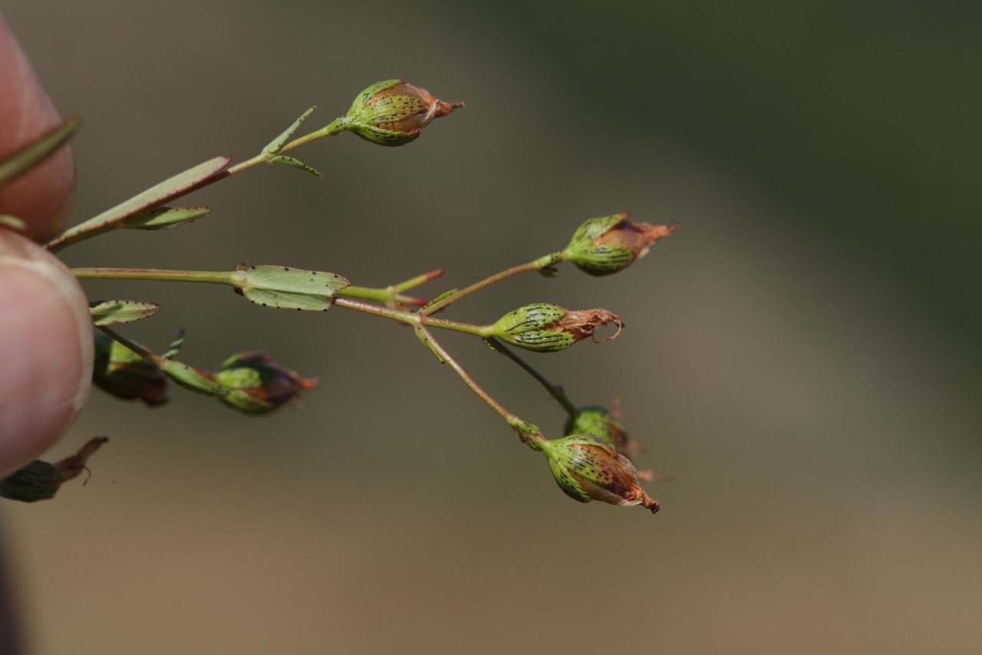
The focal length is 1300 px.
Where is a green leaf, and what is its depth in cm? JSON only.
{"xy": [141, 203], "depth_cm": 9.3}
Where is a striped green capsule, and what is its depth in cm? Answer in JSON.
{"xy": [393, 112], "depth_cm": 9.9}
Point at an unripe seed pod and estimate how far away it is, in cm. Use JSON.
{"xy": [551, 326], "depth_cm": 9.4}
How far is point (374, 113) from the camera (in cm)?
9.9
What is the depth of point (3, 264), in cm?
8.6
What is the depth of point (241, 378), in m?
0.10
